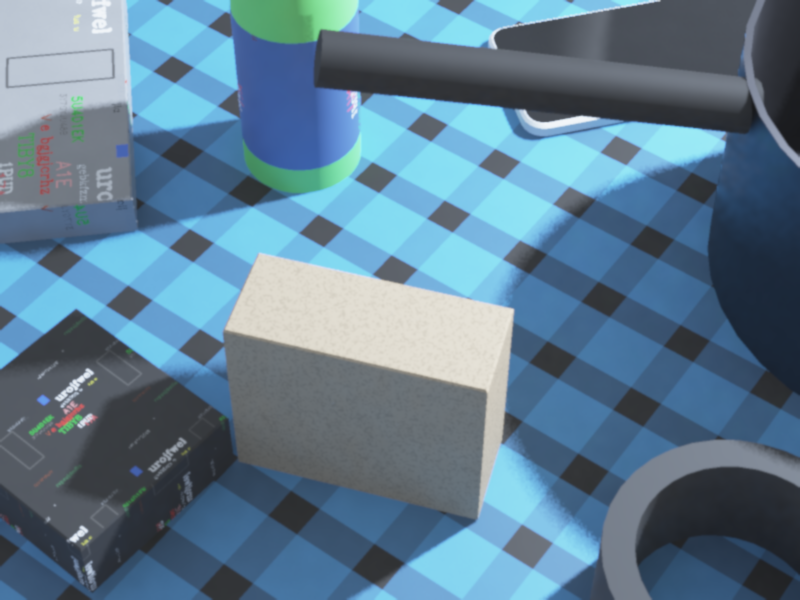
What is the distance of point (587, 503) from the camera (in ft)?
2.125

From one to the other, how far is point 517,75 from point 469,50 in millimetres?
20

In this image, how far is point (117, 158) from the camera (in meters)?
0.737

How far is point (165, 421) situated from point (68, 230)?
138mm

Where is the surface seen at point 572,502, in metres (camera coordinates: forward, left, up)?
(0.648, -0.068, -0.080)

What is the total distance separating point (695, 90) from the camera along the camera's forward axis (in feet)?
2.061

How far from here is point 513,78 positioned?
615 mm

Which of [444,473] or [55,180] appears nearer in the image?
[444,473]

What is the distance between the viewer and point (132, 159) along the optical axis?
0.752 metres

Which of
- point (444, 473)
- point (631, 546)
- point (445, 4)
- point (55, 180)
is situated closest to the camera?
point (631, 546)

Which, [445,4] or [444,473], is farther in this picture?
[445,4]

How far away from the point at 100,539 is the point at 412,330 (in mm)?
138

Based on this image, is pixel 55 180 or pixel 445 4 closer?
pixel 55 180

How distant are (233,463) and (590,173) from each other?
22.4 cm

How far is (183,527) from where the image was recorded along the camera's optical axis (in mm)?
640

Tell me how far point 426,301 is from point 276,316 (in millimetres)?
55

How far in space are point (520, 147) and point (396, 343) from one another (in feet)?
0.692

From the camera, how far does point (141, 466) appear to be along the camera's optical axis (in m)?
0.620

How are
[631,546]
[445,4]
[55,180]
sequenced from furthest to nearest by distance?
1. [445,4]
2. [55,180]
3. [631,546]

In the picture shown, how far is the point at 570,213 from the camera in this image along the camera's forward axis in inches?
29.39

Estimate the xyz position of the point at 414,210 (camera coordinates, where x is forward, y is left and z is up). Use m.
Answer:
(0.747, -0.007, 0.041)

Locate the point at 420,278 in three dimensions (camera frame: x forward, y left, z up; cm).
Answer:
(72.1, -0.9, 0.9)

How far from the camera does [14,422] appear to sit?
2.076ft
